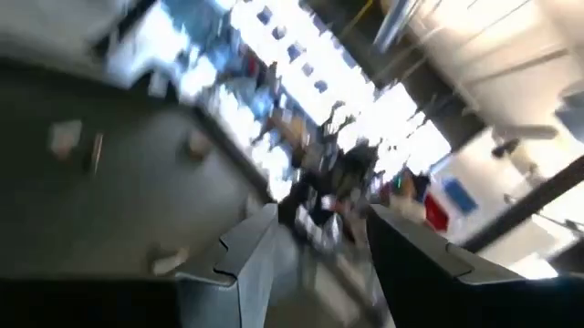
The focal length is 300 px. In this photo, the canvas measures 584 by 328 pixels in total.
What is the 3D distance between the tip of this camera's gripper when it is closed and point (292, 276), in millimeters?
566

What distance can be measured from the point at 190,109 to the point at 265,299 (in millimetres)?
836

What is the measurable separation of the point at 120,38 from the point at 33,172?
2378mm

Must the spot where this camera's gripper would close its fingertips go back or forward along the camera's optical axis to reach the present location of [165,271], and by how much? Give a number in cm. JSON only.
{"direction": "forward", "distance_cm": 24.3}

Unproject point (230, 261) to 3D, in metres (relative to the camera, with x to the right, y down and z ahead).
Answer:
(-0.014, 0.020, 0.064)

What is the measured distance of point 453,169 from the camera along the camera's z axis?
348.6 centimetres

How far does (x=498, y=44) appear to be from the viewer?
3007 mm

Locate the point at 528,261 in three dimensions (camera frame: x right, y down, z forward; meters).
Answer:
(2.219, 0.897, 2.766)

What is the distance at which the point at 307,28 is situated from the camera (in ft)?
10.93

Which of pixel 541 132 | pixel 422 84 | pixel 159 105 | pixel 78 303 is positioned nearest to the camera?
pixel 78 303

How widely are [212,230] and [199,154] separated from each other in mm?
240

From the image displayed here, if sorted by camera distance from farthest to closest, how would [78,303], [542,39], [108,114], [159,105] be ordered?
[542,39]
[159,105]
[108,114]
[78,303]

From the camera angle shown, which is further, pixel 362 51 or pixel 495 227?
pixel 362 51

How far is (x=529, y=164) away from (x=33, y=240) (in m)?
4.21

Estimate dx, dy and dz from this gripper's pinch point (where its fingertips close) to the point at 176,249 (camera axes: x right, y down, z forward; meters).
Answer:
(-0.168, 0.091, 0.285)

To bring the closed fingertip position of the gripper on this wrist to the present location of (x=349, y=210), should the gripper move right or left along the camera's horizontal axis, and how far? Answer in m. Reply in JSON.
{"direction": "right", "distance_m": 0.104}

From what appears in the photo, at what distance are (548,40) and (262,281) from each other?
3.57 metres

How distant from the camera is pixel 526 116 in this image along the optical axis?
3272 mm

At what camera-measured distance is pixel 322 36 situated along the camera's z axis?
11.097 ft

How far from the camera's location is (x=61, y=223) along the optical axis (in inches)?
11.18

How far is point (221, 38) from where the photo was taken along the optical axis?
301.3 centimetres

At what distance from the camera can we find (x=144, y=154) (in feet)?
1.61

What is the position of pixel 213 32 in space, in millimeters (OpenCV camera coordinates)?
(-820, -1378, 2994)

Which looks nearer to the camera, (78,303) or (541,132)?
(78,303)

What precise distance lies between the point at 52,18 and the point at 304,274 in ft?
8.52

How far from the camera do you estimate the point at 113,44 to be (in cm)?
219.8

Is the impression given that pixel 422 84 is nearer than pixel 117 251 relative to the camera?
No
